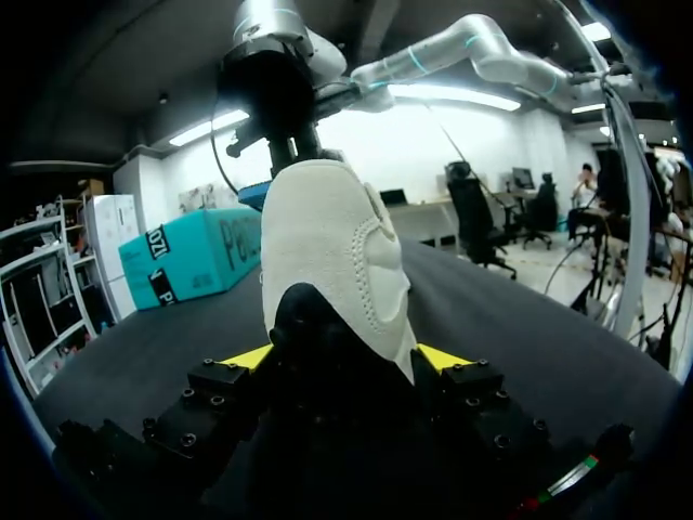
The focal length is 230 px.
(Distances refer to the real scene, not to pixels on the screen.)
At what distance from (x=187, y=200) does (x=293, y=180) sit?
12.756ft

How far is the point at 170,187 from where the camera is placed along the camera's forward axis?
9.236 feet

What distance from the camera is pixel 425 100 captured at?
2853 mm

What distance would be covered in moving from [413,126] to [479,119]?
142.4cm

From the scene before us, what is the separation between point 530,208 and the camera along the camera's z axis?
2.585 metres

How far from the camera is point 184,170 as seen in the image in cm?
278.1

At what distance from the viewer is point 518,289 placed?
18.4 centimetres

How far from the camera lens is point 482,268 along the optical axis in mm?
265

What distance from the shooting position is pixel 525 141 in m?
3.062

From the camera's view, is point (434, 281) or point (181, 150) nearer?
point (434, 281)

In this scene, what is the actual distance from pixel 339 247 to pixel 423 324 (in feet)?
0.385

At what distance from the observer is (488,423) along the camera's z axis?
4.5 cm

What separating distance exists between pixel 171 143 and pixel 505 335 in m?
3.936

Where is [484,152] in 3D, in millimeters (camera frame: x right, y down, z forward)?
(2393, -1977, 3103)

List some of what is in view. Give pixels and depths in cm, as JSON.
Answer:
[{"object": "shoe", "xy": [326, 249], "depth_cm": 9.5}]

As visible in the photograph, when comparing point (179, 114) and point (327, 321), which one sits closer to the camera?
point (327, 321)

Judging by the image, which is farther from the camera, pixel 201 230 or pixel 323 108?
pixel 201 230

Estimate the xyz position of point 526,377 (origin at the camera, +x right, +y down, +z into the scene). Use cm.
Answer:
(10.2, 6.3, 8.8)
